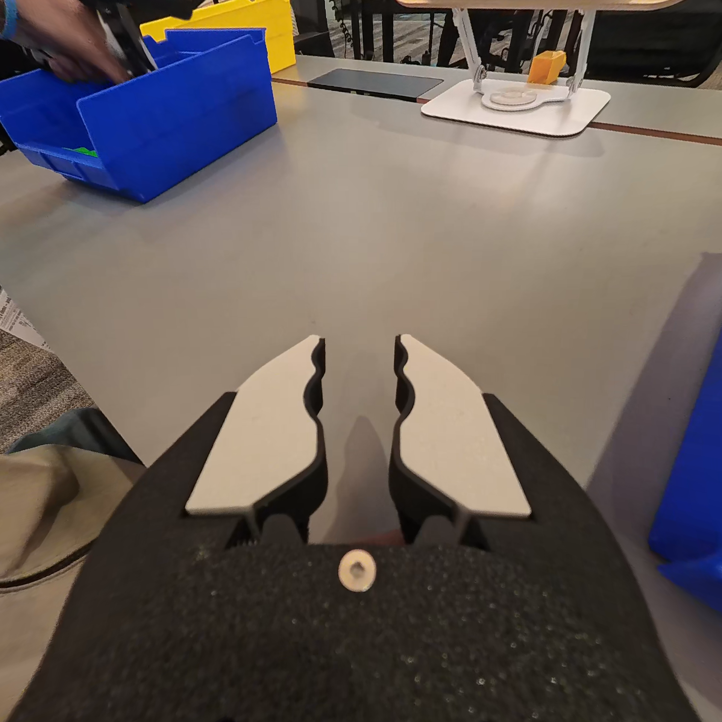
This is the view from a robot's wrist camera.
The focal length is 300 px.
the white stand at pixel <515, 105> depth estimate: 42 cm.
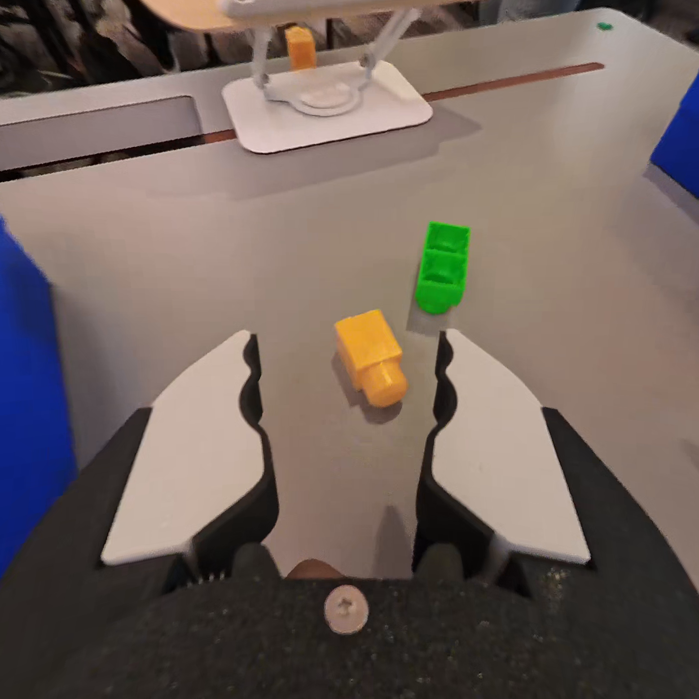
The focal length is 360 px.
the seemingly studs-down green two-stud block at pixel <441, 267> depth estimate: 27 cm.
